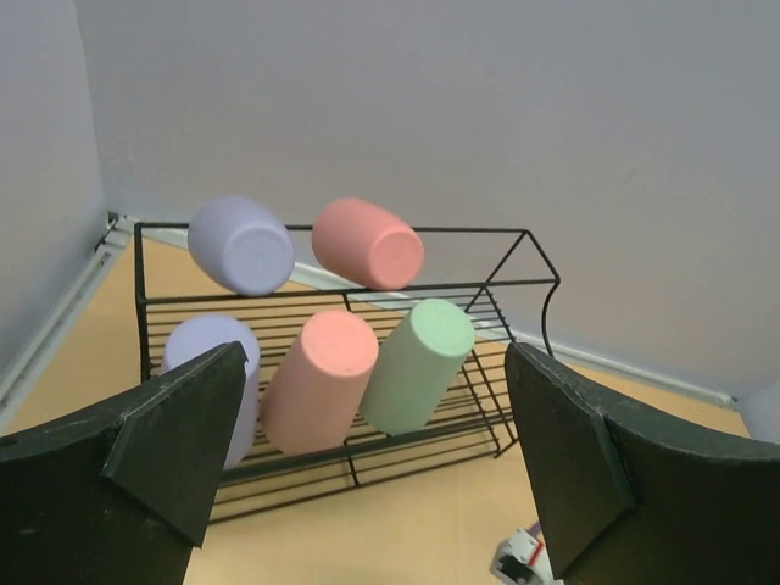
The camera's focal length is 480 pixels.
Is the pink cup at (361, 243) positioned to the left or right of the gripper in this frame?
=> left
Distance between end-effector fingertips and the sage green cup at (423, 354)?
=> 246 mm
